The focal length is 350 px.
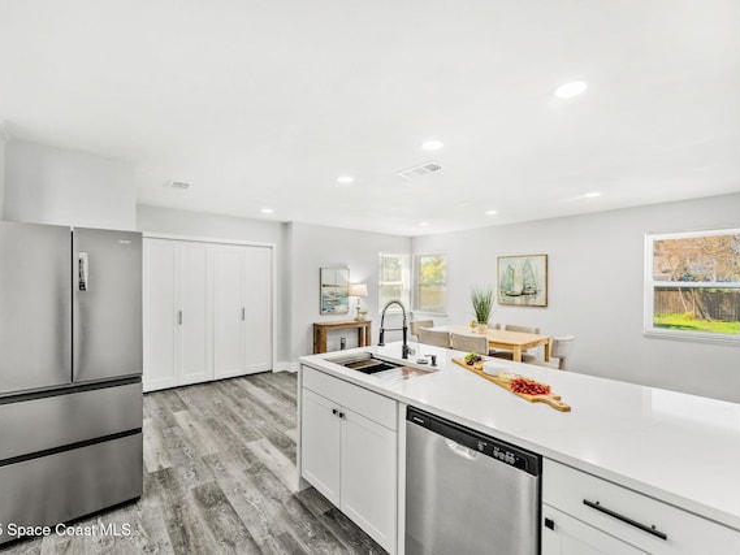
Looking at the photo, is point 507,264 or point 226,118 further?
point 507,264

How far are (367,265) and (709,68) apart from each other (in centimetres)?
554

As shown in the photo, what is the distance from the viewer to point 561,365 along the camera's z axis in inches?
170

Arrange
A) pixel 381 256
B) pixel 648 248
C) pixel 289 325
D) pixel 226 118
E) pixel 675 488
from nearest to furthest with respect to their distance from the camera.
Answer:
pixel 675 488
pixel 226 118
pixel 648 248
pixel 289 325
pixel 381 256

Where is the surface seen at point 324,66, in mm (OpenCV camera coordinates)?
(-214, -993, 1652)

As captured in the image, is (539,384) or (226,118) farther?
(226,118)

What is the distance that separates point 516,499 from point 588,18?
1.84 meters

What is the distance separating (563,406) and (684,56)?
1.65 metres

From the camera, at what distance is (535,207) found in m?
4.69

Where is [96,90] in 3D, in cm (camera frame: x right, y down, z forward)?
(-145, -100, 187)

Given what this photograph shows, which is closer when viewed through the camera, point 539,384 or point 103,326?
point 539,384

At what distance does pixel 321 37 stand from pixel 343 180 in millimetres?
2013

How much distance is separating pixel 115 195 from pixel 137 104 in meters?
1.18

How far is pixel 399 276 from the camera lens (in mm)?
7581

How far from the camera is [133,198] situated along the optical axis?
2.94 meters

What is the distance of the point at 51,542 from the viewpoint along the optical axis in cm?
203

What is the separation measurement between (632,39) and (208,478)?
363 centimetres

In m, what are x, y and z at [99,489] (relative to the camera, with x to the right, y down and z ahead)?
(-1.74, 1.37, 2.27)

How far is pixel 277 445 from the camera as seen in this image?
10.5 feet

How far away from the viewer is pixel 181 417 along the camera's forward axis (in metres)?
3.83

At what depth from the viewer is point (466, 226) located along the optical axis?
6.34 metres

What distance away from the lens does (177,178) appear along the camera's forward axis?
340 centimetres

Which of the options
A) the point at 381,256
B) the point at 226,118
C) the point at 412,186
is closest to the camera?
the point at 226,118
